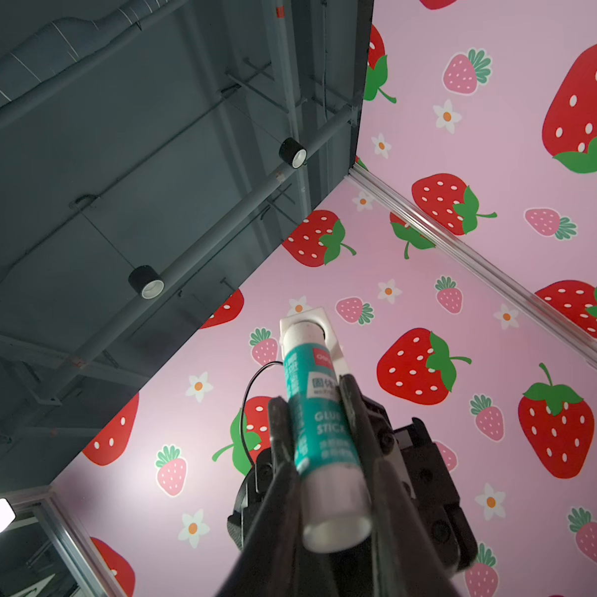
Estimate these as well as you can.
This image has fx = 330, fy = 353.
fingers to the glue stick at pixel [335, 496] how far
=> 0.008 metres
